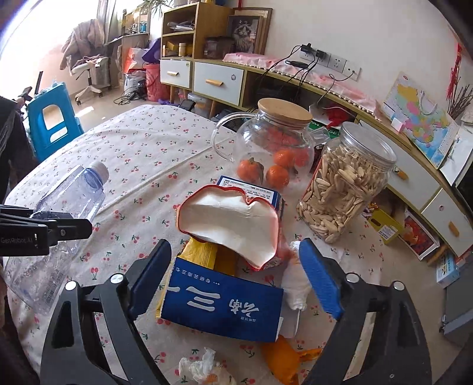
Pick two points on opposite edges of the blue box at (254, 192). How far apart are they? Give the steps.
Actual size ≈ 10.2 cm
Opposite edges: (223, 175), (283, 208)
Size in pixels = √((283 - 223)² + (208 - 175)²) = 68 px
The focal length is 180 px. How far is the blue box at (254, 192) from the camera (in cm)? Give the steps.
Depth = focal length × actual size / size in pixels = 180 × 10.2 / 68 = 27.0 cm
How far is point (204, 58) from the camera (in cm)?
87.0
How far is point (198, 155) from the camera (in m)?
0.330
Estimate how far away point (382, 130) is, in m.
0.492
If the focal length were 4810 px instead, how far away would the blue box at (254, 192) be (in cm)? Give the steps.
Depth = focal length × actual size / size in pixels = 4810 × 10.2 / 68 = 721.5 cm
